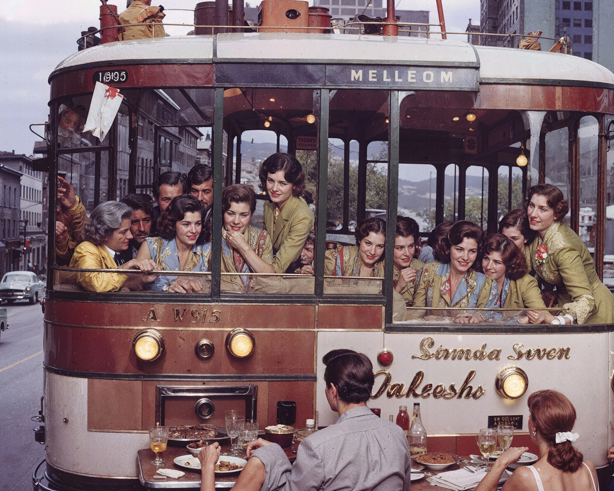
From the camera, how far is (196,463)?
3952mm

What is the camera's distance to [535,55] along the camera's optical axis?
4.54 metres

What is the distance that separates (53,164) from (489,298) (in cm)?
320

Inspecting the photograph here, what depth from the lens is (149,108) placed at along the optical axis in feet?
18.2

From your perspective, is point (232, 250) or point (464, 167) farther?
point (464, 167)

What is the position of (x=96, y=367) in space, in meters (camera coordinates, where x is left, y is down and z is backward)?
(1.35, 0.78, -4.37)

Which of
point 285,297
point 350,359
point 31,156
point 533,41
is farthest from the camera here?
point 31,156

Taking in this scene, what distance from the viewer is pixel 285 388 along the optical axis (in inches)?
171

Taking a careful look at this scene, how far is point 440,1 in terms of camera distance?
5.17m

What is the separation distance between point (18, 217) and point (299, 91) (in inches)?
1569

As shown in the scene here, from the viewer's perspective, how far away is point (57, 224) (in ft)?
15.5

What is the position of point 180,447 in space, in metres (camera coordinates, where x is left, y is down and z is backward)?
(0.79, 1.27, -4.24)

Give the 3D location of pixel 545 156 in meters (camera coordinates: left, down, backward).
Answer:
(-1.95, -0.73, -5.34)

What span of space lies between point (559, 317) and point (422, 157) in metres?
2.55

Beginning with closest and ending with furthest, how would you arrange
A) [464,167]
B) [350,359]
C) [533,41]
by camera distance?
[350,359] → [533,41] → [464,167]

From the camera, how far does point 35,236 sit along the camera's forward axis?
44.0 metres

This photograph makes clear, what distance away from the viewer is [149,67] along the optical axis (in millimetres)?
4379

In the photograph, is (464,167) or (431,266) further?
(464,167)

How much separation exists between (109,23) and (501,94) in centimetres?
305

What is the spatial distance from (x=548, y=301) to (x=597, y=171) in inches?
40.7

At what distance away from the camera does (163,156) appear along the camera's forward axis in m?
6.27

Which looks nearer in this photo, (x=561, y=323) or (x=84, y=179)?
(x=561, y=323)

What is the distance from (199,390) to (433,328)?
156 cm
